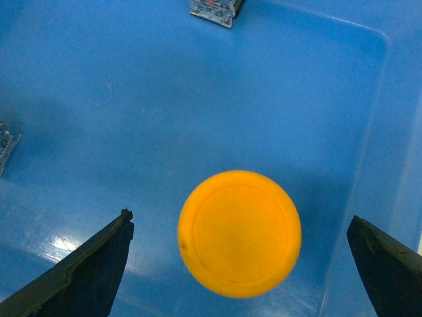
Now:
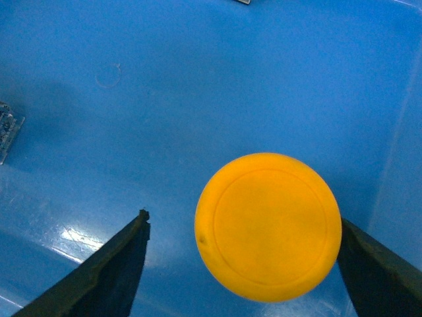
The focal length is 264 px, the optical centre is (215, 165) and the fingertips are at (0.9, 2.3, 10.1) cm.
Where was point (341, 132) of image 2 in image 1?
[317, 139]
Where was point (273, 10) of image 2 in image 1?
[252, 33]
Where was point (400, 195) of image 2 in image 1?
[369, 196]
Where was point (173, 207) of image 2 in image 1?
[162, 216]
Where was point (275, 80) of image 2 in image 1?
[258, 95]
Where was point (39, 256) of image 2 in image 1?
[35, 265]
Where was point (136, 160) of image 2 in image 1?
[128, 173]
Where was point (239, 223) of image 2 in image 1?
[214, 231]
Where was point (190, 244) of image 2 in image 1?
[177, 251]
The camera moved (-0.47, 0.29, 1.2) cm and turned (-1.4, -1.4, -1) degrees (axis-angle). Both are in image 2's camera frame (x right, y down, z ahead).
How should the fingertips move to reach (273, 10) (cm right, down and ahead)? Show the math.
Same point in image 1: (252, 33)
Lens distortion: small, but the parallax is too slight for a reliable depth
Estimated depth ≈ 16.3 cm
Right of the camera = (x − centre x) × depth ÷ focal length = (273 − 215) × 16.3 ÷ 264 = 3.6 cm
Down from the camera = (y − centre y) × depth ÷ focal length = (10 − 165) × 16.3 ÷ 264 = -9.6 cm
From the fingertips = (right, down, depth) − fingertips = (3.6, -9.6, 16.3) − (0.9, 2.3, 10.1) = (2.7, -11.9, 6.2) cm
Between the fingers? no
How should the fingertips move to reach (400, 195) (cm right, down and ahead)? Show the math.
Same point in image 1: (369, 196)
Lens distortion: small
Without the rotation = (369, 196) rotated by (1.4, 1.4, 1) degrees = (377, 193)
Parallax in x = 377 − 400 = -23 px
Pixels from centre = 377 − 215 = 162 px
Depth = (focal length × move right − pixels from centre × move ahead) ÷ parallax = (264 × (-0.47) − 162 × 1.2) ÷ (-23) = (-124.08 − 194.4) ÷ (-23) = -318.48 ÷ (-23) = 13.8 cm
Right of the camera = (x − centre x) × depth ÷ focal length = (400 − 215) × 13.8 ÷ 264 = 9.7 cm
Down from the camera = (y − centre y) × depth ÷ focal length = (195 − 165) × 13.8 ÷ 264 = 1.6 cm
From the fingertips = (right, down, depth) − fingertips = (9.7, 1.6, 13.8) − (0.9, 2.3, 10.1) = (8.8, -0.7, 3.7) cm
Between the fingers? no
